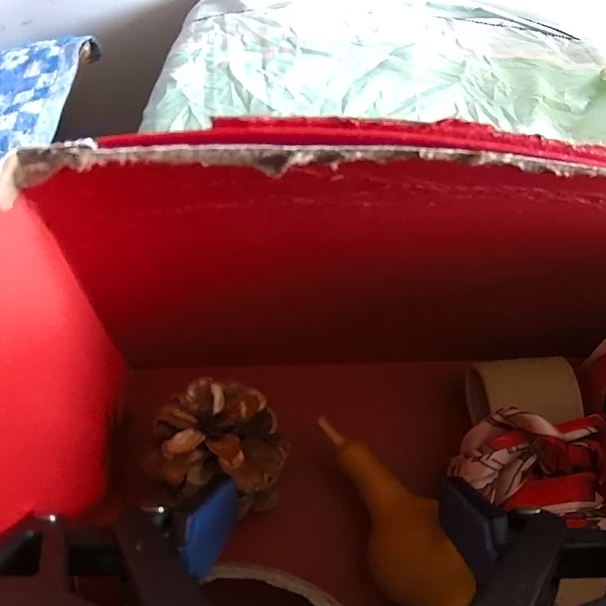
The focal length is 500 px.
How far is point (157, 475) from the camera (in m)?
0.162
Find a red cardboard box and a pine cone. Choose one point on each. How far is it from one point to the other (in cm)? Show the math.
Red cardboard box: pixel (338, 269), depth: about 15.3 cm
Pine cone: pixel (220, 428), depth: about 16.8 cm
Difference in the image plane: about 6.6 cm
Depth difference = 16.8 - 15.3 = 1.5 cm
Total distance = sqrt(difference in the image plane^2 + depth difference^2) = sqrt(6.6^2 + 1.5^2) = 6.8 cm
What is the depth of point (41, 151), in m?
0.091
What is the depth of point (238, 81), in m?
0.310
